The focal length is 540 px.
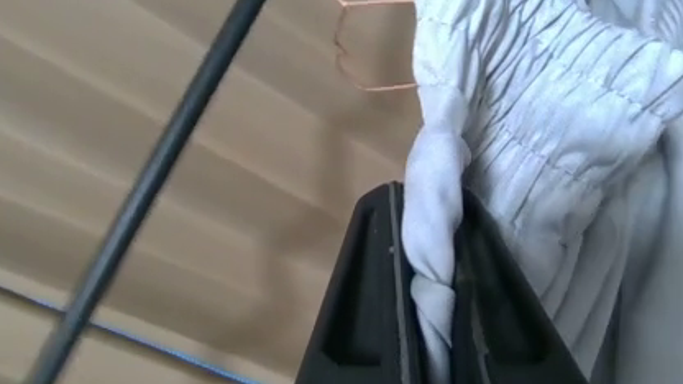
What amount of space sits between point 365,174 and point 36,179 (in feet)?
1.388

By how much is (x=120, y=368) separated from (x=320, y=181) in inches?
14.31

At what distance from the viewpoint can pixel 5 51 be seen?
0.650 meters

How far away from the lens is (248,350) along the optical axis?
29.38 inches

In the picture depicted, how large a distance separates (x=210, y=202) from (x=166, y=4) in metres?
0.250

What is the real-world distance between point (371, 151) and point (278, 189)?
5.82 inches

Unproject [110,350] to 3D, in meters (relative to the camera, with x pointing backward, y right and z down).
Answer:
(-0.684, -0.288, 0.199)

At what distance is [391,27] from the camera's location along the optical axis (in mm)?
801

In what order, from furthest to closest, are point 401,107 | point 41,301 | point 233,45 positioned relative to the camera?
point 401,107 → point 41,301 → point 233,45

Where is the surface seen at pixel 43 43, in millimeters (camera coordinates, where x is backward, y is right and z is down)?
(-663, -346, -172)

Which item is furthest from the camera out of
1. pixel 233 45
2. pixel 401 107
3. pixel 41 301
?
pixel 401 107

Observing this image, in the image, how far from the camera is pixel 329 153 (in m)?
0.785

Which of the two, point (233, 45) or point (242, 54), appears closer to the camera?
point (233, 45)

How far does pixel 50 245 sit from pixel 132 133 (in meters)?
0.168

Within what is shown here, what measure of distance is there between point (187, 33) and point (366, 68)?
0.250 metres

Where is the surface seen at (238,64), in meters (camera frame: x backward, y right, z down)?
(-0.728, -0.132, -0.166)

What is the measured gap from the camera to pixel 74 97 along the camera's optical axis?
2.223 ft

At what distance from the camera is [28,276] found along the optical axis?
2.116 ft

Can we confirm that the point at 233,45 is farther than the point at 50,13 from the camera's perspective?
No

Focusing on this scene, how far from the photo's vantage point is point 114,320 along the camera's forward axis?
2.222ft

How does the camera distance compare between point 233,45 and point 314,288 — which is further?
point 314,288

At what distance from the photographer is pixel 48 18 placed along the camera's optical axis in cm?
65.8

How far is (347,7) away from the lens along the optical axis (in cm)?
77.9
